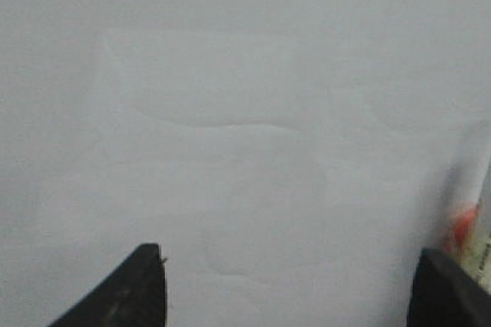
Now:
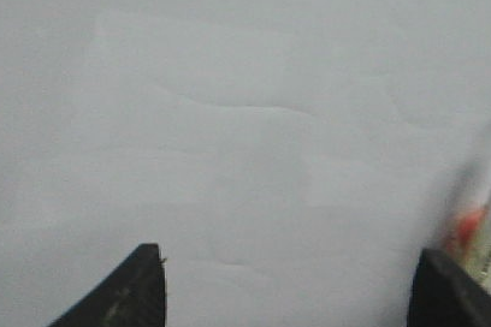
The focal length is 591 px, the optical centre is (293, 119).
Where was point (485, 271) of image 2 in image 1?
[481, 269]
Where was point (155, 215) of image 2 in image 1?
[166, 227]
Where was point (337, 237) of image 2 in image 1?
[338, 241]
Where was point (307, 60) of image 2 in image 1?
[302, 74]
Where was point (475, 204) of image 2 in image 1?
[467, 205]
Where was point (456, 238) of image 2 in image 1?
[452, 238]
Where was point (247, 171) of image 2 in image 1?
[250, 181]
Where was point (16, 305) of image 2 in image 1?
[37, 319]
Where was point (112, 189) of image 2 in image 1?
[125, 203]
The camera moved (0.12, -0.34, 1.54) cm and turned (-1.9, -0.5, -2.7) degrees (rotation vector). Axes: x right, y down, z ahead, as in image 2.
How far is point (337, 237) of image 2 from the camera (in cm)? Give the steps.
Same point in image 1: (338, 241)
Lens distortion: small
With the camera's turn undone = (338, 241) rotated by (1.9, 0.5, 2.7) degrees = (338, 223)
Parallax in y = 223 − 237 = -14 px
Pixels from centre = 223 − 119 = 104 px
Depth = (focal length × move down − pixels from centre × move ahead) / parallax = (591 × (-0.34) − 104 × 1.54) / (-14) = (-200.94 − 160.16) / (-14) = -361.1 / (-14) = 25.8 cm
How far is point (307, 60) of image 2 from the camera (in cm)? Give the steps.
Same point in image 1: (302, 74)
Lens distortion: small
With the camera's turn undone = (302, 74) rotated by (1.9, 0.5, 2.7) degrees = (310, 55)
Parallax in y = 55 − 60 = -5 px, too small to triangulate
Estimated depth ≈ 21.0 cm
